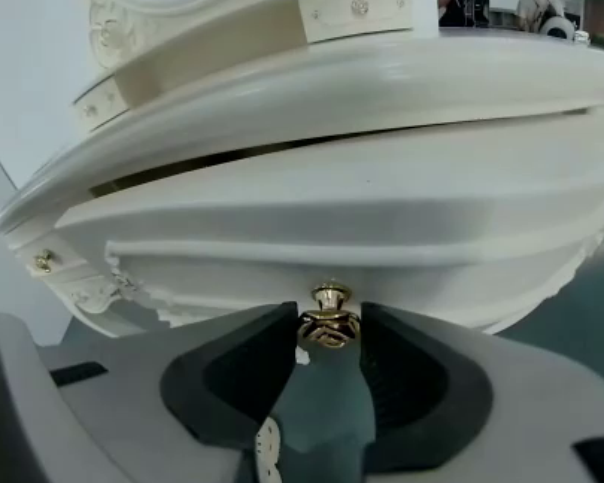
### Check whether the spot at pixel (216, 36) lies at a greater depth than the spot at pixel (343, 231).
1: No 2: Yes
2

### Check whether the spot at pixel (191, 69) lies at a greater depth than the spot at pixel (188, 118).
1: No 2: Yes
2

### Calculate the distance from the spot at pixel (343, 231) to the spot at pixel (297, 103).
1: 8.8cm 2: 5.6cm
2

